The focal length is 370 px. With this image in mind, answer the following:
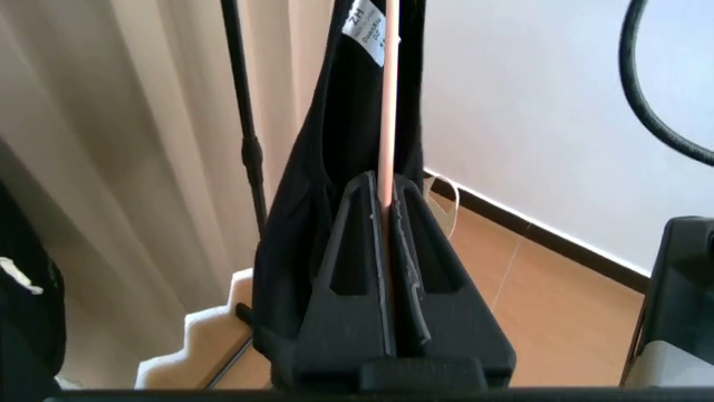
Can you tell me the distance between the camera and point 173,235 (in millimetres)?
945

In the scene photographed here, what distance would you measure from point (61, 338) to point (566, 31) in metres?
1.38

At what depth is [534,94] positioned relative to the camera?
120.5 centimetres

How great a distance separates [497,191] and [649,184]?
19.87 inches

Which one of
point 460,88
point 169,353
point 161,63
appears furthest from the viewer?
point 460,88

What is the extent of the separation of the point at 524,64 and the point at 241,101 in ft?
3.27

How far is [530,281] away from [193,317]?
126.0 centimetres

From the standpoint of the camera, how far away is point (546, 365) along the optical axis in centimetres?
119.3

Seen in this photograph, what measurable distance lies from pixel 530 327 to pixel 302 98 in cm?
110.5

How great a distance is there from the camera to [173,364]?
1143 mm

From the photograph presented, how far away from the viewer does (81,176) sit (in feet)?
2.28

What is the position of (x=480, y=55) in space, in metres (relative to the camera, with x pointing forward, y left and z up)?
(1.229, -0.432, 0.492)

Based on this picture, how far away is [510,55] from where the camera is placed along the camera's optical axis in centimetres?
117.6

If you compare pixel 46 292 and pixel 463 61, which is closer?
pixel 46 292

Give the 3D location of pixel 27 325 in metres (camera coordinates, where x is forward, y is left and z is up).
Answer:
(0.449, 0.405, -0.156)

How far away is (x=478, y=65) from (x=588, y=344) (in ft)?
3.43

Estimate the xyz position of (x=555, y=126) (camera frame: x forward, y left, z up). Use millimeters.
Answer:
(1230, -687, 250)

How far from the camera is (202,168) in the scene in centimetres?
97.9

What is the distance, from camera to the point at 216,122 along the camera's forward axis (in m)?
0.90

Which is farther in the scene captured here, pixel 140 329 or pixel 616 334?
pixel 616 334

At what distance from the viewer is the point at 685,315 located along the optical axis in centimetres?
35.3

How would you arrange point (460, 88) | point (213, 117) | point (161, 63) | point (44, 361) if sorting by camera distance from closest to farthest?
point (44, 361) → point (161, 63) → point (213, 117) → point (460, 88)

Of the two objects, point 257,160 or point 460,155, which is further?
point 460,155
